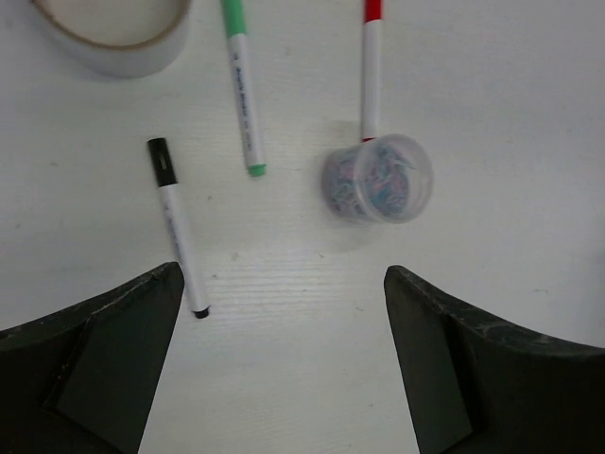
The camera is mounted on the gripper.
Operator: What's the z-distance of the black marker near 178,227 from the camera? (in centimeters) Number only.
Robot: 24.7
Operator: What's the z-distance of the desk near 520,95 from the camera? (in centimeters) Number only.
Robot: 33.4
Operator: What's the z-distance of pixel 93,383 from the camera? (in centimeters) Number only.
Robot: 8.6
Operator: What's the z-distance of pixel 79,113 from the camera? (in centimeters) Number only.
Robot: 22.6
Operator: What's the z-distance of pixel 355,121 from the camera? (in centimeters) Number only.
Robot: 28.5
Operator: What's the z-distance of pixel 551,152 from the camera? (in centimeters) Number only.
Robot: 35.3
